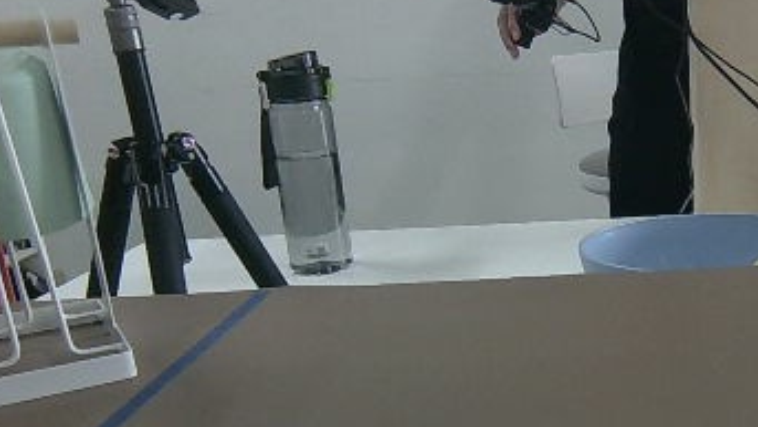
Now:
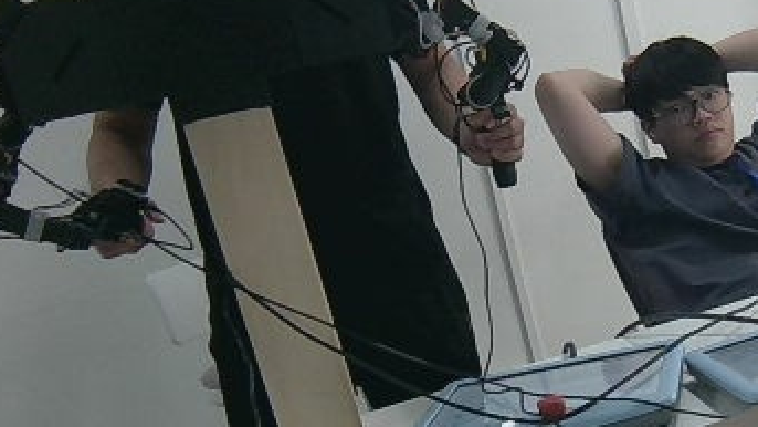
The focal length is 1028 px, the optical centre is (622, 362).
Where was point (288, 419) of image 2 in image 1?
[707, 193]
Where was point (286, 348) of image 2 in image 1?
[727, 115]
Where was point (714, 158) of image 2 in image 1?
out of view
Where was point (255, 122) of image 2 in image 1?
out of view
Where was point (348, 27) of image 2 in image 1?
out of view
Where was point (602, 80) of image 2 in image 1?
out of view
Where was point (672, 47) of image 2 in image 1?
out of view
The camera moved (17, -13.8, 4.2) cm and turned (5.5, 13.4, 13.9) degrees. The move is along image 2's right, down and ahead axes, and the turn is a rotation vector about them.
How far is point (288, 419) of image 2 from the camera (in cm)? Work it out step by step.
Same point in image 1: (707, 193)
Lens distortion: small
With the camera's turn undone = (707, 193) rotated by (-5.5, -13.4, -13.9) degrees = (436, 305)
Disparity in x = 436 - 288 = 148 px
Pixels from centre = 436 - 622 = -186 px
Depth = (focal length · move right - pixels from centre · move ahead) / disparity = (1028 · 17 - (-186) · 4.2) / 148 = (17476 - (-781.2)) / 148 = 18257.2 / 148 = 123.4 cm
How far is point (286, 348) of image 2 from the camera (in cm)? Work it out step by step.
Same point in image 1: (727, 115)
Lens distortion: small
With the camera's turn undone = (727, 115) rotated by (-5.5, -13.4, -13.9) degrees = (438, 226)
Disparity in x = 438 - 286 = 152 px
Pixels from centre = 438 - 622 = -184 px
Depth = (focal length · move right - pixels from centre · move ahead) / disparity = (1028 · 17 - (-184) · 4.2) / 152 = (17476 - (-772.8)) / 152 = 18248.8 / 152 = 120.1 cm
